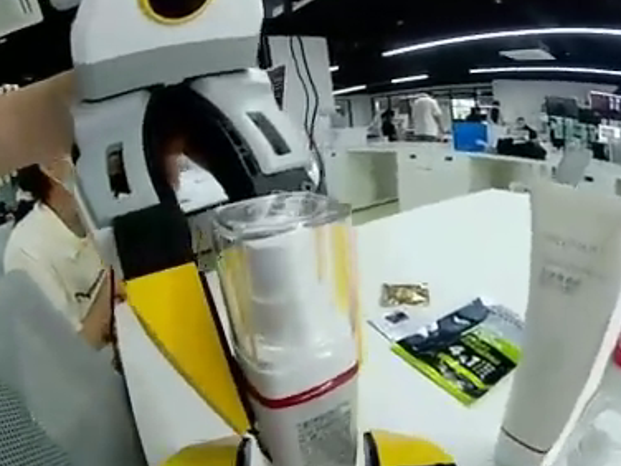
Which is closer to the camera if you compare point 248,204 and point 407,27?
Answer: point 248,204
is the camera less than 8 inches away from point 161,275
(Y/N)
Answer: Y
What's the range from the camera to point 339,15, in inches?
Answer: 163.6 inches
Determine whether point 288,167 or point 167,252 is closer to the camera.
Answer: point 167,252
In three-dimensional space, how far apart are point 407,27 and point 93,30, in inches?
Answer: 217.7 inches
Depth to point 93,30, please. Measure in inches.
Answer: 3.5 inches
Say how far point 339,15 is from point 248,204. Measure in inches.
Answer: 200.3 inches
